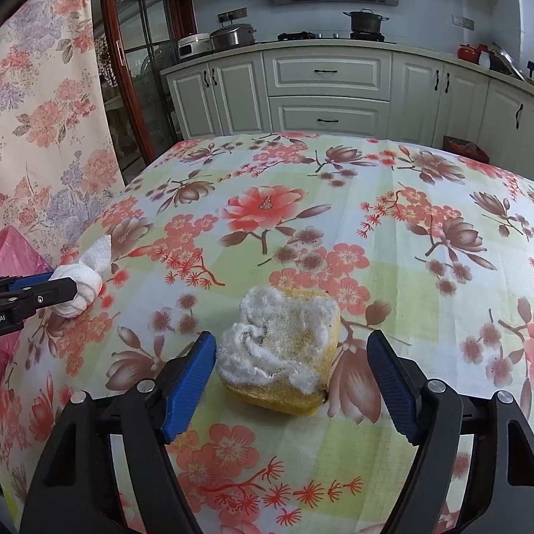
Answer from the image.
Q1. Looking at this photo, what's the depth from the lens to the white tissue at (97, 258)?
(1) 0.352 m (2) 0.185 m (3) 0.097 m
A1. 2

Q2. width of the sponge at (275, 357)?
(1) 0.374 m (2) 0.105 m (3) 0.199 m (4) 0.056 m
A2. 4

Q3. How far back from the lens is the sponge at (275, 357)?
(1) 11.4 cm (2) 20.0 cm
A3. 1

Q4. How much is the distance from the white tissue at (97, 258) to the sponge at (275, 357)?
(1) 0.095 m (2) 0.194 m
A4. 2

